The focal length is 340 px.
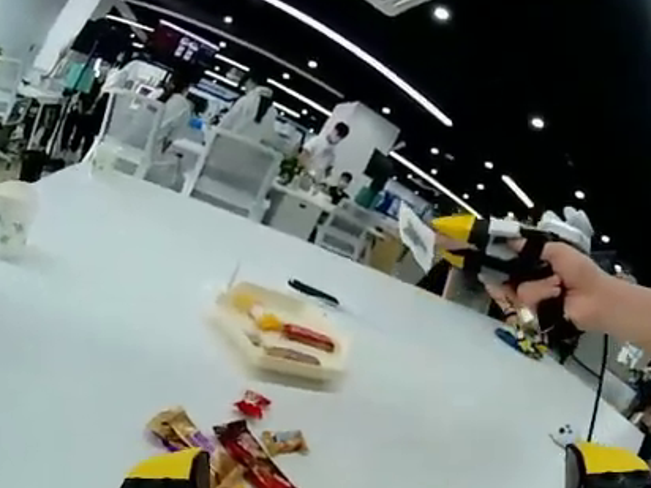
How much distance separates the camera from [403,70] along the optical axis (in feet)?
12.945

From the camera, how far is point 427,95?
3999 millimetres

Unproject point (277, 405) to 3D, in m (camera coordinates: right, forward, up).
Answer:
(-0.057, 0.329, -0.170)

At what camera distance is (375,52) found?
365.2 cm

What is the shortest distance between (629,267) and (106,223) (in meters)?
6.608

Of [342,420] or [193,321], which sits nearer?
[342,420]

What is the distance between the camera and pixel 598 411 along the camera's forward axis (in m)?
0.890

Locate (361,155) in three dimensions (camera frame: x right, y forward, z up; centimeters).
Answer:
(56.5, 556.6, 151.6)

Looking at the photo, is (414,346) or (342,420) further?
(414,346)

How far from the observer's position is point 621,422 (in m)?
0.876

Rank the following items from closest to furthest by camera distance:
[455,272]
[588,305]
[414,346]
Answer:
1. [588,305]
2. [414,346]
3. [455,272]

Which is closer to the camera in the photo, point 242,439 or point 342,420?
point 242,439

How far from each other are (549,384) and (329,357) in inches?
37.67

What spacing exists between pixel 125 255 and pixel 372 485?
477 millimetres

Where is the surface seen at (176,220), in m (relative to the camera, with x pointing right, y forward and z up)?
(-0.361, 0.753, 0.066)

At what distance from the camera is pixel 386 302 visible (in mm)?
947

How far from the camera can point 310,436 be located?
300 millimetres

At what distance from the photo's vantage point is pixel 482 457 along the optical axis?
1.211 feet

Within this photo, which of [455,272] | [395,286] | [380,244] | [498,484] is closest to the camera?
[498,484]

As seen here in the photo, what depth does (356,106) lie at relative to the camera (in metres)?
5.466

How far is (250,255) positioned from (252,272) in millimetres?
113

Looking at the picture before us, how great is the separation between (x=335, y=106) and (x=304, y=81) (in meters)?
0.782

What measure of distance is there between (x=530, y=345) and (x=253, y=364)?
4.610ft
